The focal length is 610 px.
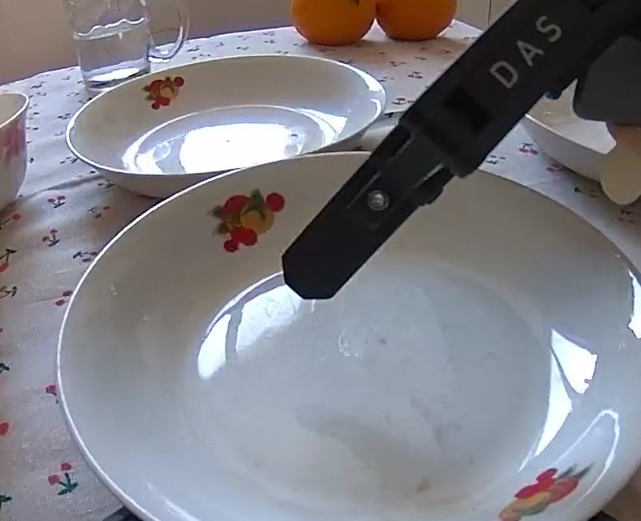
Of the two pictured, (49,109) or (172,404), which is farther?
(49,109)

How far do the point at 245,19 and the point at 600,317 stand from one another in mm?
1209

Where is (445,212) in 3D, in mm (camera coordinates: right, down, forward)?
(47, -19, 230)

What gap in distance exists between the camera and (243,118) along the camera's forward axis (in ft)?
1.260

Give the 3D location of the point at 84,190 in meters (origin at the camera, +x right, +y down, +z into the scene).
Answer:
(-0.134, -0.043, 0.326)

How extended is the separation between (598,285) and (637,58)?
76mm

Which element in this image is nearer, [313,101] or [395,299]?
[395,299]

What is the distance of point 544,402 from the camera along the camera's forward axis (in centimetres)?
16.9

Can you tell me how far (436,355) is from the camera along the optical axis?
191mm

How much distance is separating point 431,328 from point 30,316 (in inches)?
6.53

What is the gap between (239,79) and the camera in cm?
40.3

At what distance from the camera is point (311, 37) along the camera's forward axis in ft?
1.802

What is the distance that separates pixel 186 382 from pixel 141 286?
36 mm

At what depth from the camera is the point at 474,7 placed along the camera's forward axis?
4.577ft

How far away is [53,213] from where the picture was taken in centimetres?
30.7

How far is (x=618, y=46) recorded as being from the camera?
15.4cm

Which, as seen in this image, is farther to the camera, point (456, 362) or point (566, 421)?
point (456, 362)

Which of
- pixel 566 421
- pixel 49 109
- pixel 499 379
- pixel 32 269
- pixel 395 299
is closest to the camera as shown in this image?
pixel 566 421

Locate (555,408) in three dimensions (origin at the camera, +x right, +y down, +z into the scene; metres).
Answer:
(0.069, 0.042, 0.165)

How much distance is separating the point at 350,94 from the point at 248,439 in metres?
0.255

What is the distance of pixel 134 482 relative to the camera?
121 mm

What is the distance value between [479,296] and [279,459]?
0.318 feet

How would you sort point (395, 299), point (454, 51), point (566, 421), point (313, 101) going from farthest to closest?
point (454, 51) > point (313, 101) > point (395, 299) > point (566, 421)
